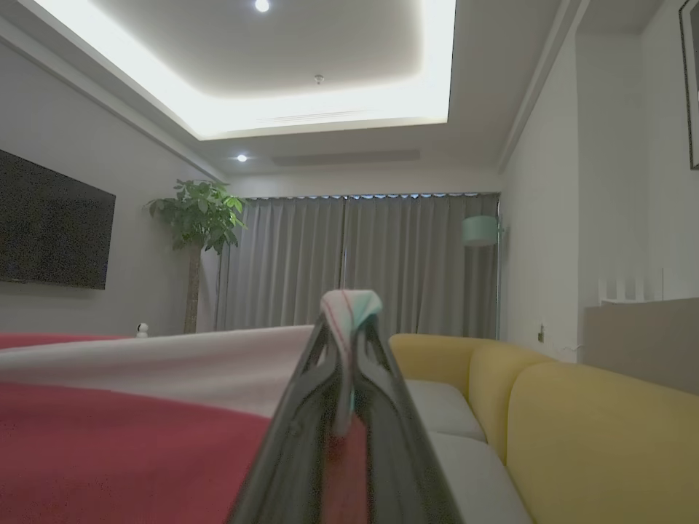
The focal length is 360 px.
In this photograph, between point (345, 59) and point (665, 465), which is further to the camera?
point (345, 59)

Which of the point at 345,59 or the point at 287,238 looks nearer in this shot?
the point at 345,59

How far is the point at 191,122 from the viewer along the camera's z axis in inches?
127.87

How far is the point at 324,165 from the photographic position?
394.6cm

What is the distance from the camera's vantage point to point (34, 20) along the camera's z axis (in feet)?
6.739

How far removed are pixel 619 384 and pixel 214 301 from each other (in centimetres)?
374.2

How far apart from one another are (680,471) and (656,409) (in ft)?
0.639

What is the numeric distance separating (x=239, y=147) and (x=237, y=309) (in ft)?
5.608

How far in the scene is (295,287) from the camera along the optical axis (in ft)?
12.724

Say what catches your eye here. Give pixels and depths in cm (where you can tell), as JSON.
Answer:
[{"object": "garment", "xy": [60, 437]}, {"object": "potted plant", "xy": [197, 214], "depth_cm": 319.2}]

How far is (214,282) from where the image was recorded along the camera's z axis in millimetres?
3899

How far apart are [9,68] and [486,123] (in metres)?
3.203

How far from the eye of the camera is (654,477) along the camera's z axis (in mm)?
455

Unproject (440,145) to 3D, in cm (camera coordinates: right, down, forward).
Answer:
(81.9, -105.1, 335.1)

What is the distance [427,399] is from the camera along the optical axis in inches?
75.29

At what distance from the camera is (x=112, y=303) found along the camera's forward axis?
2.665 m

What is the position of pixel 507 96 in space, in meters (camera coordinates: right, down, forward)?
(1.111, -1.160, 2.612)

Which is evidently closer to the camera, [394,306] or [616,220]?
[616,220]
